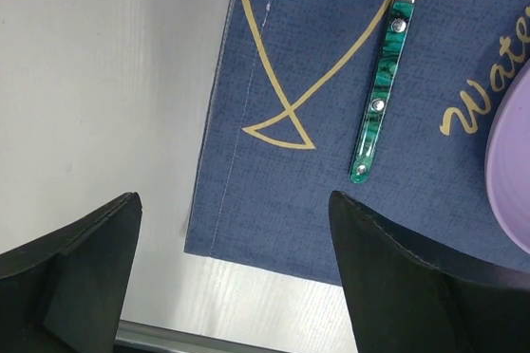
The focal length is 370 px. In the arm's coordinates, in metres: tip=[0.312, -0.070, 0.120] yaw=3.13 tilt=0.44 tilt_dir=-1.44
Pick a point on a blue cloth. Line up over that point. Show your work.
Blue cloth: pixel (262, 191)
Where the gripper would land: (245, 117)
Offset right in the picture ≈ 0.012 m
Offset up in the picture ≈ -0.056 m
Picture right, in the arm's axes = (cos(yaw), sin(yaw)) = (cos(3.13), sin(3.13)) = (-1.000, 0.012)
Picture up, in the arm's axes = (-sin(yaw), cos(yaw)) = (-0.012, -1.000)
Move = offset right × picture right + offset up × picture up = 0.012 × (-1.000, 0.012) + (-0.056) × (-0.012, -1.000) = (-0.011, 0.056) m
Target = tip + move = (0.312, -0.070) + (-0.011, 0.056) = (0.301, -0.014) m
Distance to move = √((-0.011)² + 0.056²) = 0.057 m
Lined up before the move (within 0.02 m)? 0.057 ≥ 0.02, so no
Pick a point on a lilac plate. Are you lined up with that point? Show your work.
Lilac plate: pixel (507, 155)
Where the gripper would land: (245, 117)
Offset right in the picture ≈ 0.157 m
Offset up in the picture ≈ -0.015 m
Picture right, in the arm's axes = (cos(yaw), sin(yaw)) = (cos(3.13), sin(3.13)) = (-1.000, 0.012)
Picture up, in the arm's axes = (-sin(yaw), cos(yaw)) = (-0.012, -1.000)
Move = offset right × picture right + offset up × picture up = 0.157 × (-1.000, 0.012) + (-0.015) × (-0.012, -1.000) = (-0.157, 0.017) m
Target = tip + move = (0.312, -0.070) + (-0.157, 0.017) = (0.155, -0.053) m
Distance to move = √((-0.157)² + 0.017²) = 0.158 m
Lined up (within 0.02 m)? 0.158 ≥ 0.02, so no
